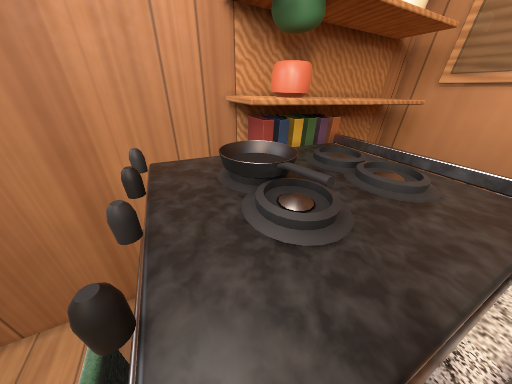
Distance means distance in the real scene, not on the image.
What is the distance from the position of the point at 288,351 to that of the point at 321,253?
17.1 cm

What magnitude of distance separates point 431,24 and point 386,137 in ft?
2.482

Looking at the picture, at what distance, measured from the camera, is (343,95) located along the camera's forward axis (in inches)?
47.70

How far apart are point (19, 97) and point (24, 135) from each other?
13.0cm

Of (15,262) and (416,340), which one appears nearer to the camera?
(416,340)

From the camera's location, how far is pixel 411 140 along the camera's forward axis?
139.1 centimetres

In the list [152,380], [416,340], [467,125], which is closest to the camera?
[152,380]

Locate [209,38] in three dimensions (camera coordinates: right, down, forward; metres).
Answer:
(-0.197, -0.650, 0.771)

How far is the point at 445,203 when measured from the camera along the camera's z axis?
51.5 centimetres

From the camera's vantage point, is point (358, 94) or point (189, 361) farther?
point (358, 94)

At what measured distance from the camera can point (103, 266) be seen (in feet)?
3.340

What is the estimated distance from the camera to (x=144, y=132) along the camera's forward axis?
82.0 cm

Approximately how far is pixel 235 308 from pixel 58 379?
4.344 feet

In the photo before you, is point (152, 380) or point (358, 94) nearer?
point (152, 380)

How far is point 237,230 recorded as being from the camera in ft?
1.287

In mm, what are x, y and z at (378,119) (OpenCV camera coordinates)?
(990, -586, 1472)

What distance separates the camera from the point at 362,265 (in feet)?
1.054

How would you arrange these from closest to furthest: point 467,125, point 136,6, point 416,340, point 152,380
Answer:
point 152,380
point 416,340
point 136,6
point 467,125

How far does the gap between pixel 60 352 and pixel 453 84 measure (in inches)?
107.59

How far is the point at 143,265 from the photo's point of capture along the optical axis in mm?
314

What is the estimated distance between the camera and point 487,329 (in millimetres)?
269

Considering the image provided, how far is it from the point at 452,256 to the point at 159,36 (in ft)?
3.600

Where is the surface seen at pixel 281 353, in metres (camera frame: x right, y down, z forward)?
(0.029, 0.187, 0.210)
